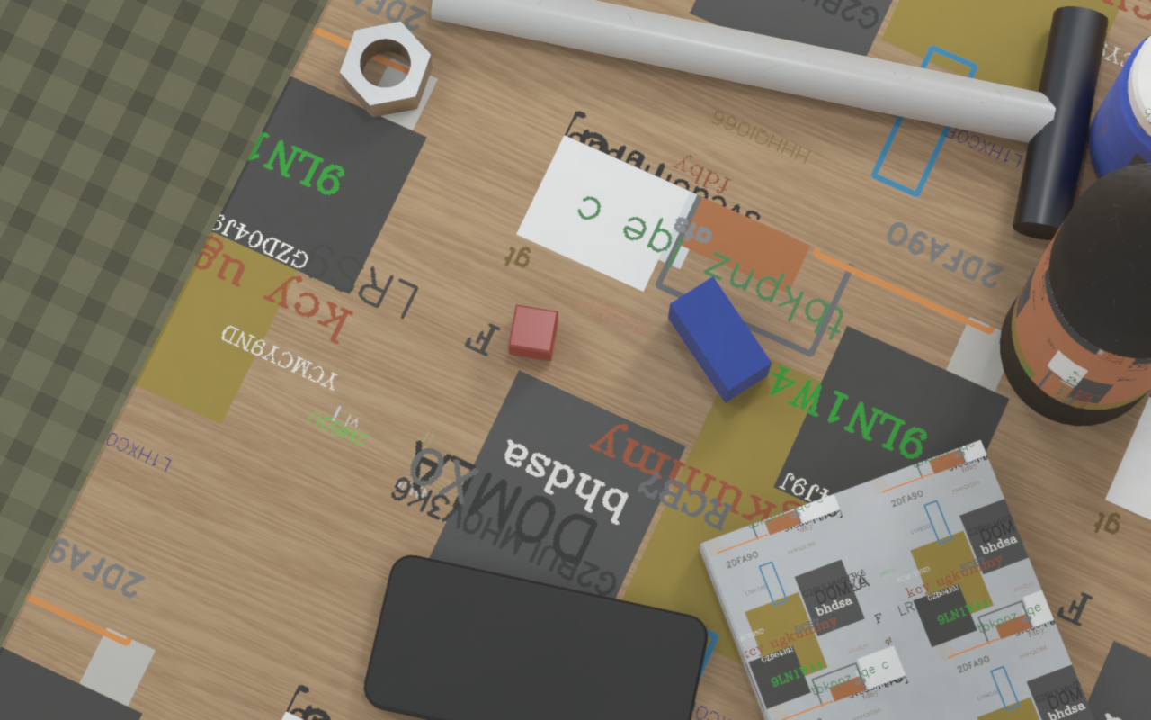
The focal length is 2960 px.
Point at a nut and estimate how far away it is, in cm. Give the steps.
Pixel: (376, 45)
Opposite edges: (342, 78), (431, 60)
Span in pixels = √((431 - 342)² + (78 - 60)²) = 91 px
Physical span ≈ 4.4 cm
Distance from the camera = focal length × physical span / span in pixels = 2960 × 4.4 / 91 = 143.1 cm
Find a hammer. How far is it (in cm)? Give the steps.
Pixel: (849, 79)
Opposite edges: (431, 4), (1088, 128)
Span in pixels = √((1088 - 431)² + (128 - 4)²) = 669 px
Physical span ≈ 32.0 cm
Distance from the camera = focal length × physical span / span in pixels = 2960 × 32.0 / 669 = 141.6 cm
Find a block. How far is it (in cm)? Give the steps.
Pixel: (718, 339)
Opposite edges: (687, 292), (750, 386)
Span in pixels = √((750 - 687)² + (386 - 292)²) = 113 px
Physical span ≈ 5.3 cm
Distance from the camera = focal length × physical span / span in pixels = 2960 × 5.3 / 113 = 138.8 cm
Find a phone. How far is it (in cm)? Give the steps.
Pixel: (526, 650)
Opposite edges: (377, 627), (695, 696)
Span in pixels = √((695 - 377)² + (696 - 627)²) = 325 px
Physical span ≈ 15.1 cm
Distance from the camera = focal length × physical span / span in pixels = 2960 × 15.1 / 325 = 137.5 cm
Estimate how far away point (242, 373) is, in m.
1.412
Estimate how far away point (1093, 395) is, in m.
1.339
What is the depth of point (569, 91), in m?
1.442
